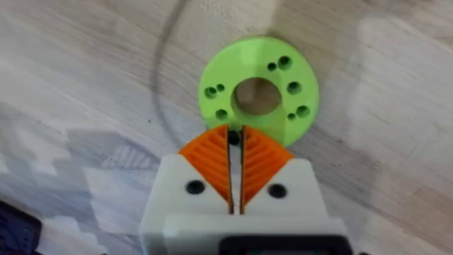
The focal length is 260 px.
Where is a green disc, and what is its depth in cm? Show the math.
Location: (262, 57)
Opposite edges: (203, 73), (318, 101)
Size in the image = sqrt((318 - 203)**2 + (101 - 73)**2) = 118 px
Actual size ~ 9.2 cm
Distance from the camera = focal length * actual size / size in the image = 260 * 9.2 / 118 = 20.3 cm
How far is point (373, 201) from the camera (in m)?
0.236
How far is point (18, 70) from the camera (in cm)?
23.7
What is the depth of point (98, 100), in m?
0.237
